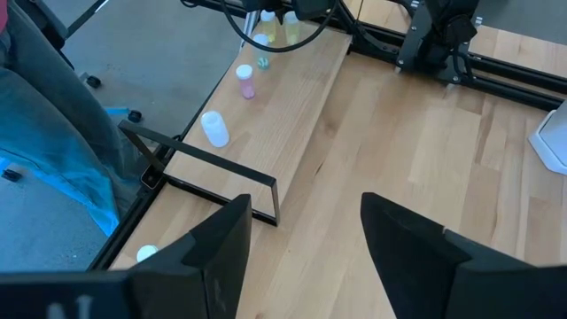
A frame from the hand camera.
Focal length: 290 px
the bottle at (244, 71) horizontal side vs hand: left
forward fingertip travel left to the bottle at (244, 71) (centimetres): 39
